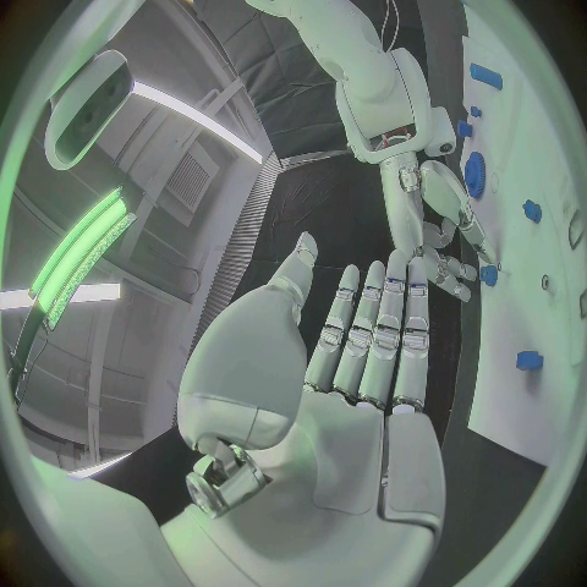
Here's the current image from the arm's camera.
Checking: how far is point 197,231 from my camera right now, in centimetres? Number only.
175.0

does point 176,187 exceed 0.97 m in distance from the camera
Yes.

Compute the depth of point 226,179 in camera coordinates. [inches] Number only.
73.9

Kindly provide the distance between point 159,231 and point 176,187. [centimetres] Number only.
45.9

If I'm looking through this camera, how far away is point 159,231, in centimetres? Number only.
144.3

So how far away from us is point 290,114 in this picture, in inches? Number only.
35.1

